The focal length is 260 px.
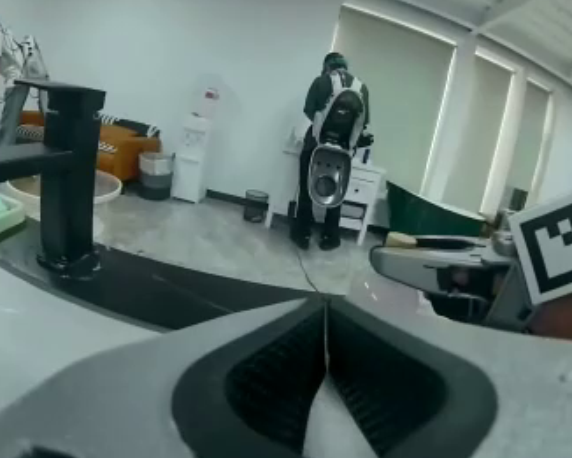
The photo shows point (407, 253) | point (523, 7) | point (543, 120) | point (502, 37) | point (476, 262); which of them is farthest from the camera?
point (543, 120)

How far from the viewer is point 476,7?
1903mm

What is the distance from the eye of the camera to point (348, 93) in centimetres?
171.0

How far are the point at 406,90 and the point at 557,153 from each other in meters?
2.822

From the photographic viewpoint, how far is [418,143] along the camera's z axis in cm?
290.5

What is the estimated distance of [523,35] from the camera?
6.417 feet

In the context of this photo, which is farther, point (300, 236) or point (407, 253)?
point (300, 236)

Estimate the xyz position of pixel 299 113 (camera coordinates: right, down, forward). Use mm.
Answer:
(126, -1300, 2796)

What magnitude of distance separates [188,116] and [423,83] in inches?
109.13

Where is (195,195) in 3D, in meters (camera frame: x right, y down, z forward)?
(-0.980, -0.338, 2.839)

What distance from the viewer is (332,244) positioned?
2.483 m

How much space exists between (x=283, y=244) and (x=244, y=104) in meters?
1.640

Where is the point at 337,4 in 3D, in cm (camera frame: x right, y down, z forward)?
(52.5, -255.3, 230.9)

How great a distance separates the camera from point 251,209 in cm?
274.0

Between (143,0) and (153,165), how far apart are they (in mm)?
2112

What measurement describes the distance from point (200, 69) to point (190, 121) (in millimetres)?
723

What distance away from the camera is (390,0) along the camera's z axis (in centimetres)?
225.0

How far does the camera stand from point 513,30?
195.6cm

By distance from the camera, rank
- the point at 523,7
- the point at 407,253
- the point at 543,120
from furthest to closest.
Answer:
the point at 543,120, the point at 523,7, the point at 407,253

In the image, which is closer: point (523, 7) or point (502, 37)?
point (523, 7)

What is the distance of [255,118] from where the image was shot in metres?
2.837

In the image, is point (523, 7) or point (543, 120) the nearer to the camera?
point (523, 7)

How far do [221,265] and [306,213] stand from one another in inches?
34.47
